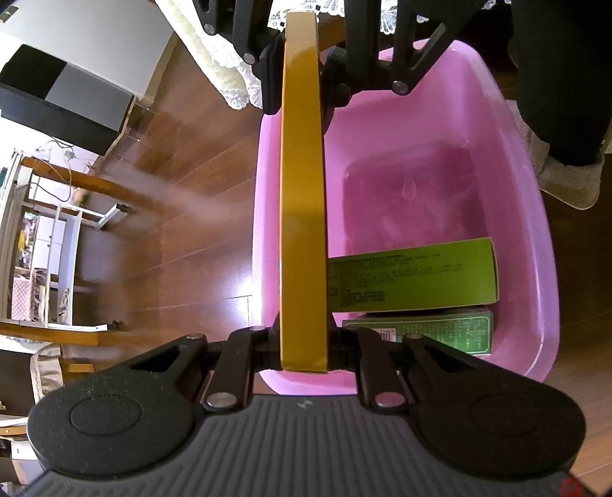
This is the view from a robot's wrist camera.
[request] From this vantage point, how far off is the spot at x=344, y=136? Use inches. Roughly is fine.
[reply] 10 inches
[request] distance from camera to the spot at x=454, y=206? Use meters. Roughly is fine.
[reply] 0.23 meters
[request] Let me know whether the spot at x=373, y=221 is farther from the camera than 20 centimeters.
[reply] yes
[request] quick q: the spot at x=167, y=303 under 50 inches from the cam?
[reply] yes
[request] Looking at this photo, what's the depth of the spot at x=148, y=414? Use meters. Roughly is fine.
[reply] 0.05 meters
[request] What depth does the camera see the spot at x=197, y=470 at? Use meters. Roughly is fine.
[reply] 0.04 meters
